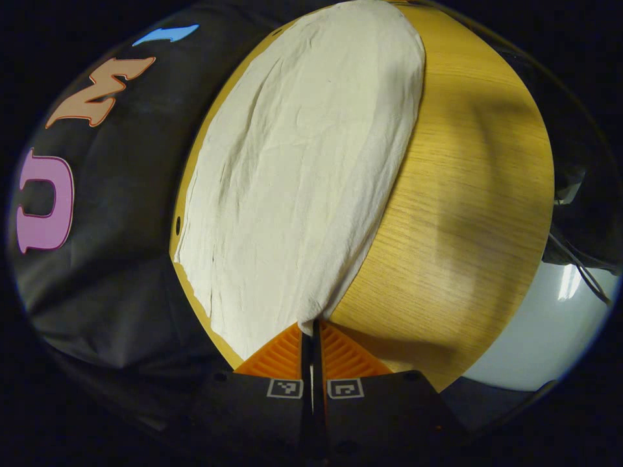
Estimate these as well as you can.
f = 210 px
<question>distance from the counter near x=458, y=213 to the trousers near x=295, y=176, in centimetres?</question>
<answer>11.7 cm</answer>
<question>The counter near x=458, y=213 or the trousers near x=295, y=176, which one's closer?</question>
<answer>the counter</answer>
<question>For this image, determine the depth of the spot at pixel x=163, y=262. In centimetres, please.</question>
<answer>50.9 cm</answer>
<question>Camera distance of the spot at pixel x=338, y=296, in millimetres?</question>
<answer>124 mm</answer>
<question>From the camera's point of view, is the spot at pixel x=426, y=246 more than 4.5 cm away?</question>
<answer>yes</answer>
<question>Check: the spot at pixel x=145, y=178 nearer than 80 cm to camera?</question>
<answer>yes</answer>
